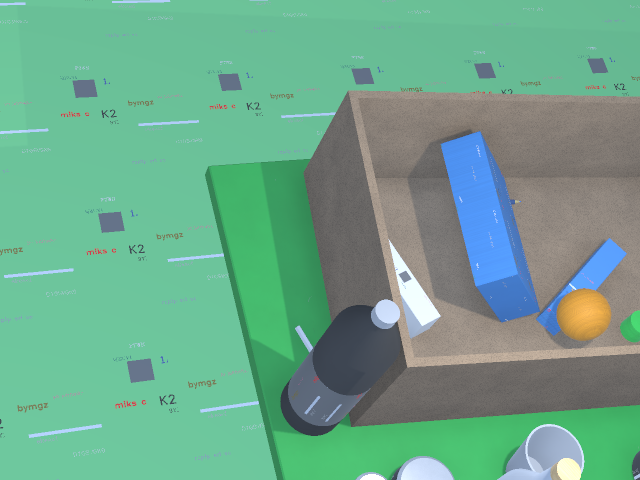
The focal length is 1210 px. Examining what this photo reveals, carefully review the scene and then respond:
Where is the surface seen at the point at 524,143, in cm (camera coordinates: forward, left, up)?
(183.2, -30.9, 14.6)

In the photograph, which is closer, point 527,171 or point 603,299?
point 603,299

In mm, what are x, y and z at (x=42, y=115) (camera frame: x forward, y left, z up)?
(2679, 613, 275)

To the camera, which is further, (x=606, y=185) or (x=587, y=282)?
(x=606, y=185)

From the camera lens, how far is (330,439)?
1632 millimetres

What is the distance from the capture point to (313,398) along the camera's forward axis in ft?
5.034

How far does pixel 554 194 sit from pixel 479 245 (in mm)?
321

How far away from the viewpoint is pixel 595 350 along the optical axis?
1.555 m

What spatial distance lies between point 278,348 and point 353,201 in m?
0.231

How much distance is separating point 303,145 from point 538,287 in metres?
1.108

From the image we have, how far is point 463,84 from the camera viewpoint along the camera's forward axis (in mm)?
3077

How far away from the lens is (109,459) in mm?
2366

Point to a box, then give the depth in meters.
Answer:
(489, 228), 1.671 meters

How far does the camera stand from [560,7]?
3306 mm

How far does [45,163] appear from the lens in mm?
2626

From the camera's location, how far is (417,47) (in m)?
3.089

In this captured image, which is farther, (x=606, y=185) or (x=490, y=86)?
(x=490, y=86)

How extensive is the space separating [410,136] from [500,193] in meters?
0.153
